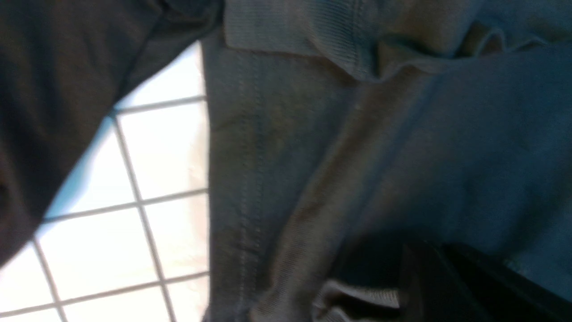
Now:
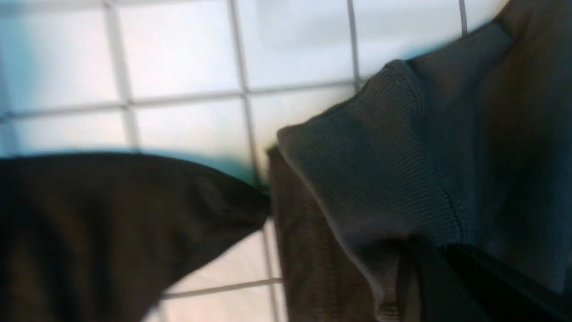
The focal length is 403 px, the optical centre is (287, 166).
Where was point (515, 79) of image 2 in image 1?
out of view
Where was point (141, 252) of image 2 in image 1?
[76, 63]
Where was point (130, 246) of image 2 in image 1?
[63, 56]
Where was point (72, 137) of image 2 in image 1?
out of view
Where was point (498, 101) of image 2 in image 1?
out of view
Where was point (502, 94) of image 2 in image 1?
out of view
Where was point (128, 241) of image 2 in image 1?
[60, 50]
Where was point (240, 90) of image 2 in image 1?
out of view
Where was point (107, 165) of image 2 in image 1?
out of view
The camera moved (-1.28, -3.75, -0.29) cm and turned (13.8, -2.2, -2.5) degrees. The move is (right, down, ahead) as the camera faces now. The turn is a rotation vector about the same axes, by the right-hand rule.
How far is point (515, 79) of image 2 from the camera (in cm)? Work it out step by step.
In image 1: out of view, so can't triangulate
Estimated depth ~ 17.1 cm
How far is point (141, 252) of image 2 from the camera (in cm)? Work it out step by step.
In image 1: (76, 63)
Lens distortion: small
Corrected for the turn = (76, 63) rotated by (-13.8, 2.2, 2.5) degrees = (104, 155)
Disparity in y = 155 - 252 = -97 px
Pixels from centre = 155 - 166 = -11 px
Depth = (focal length * move down - pixels from centre * move ahead) / disparity = (403 * (-3.75) - (-11) * (-0.29)) / (-97) = (-1511.25 - 3.19) / (-97) = -1514.44 / (-97) = 15.6 cm
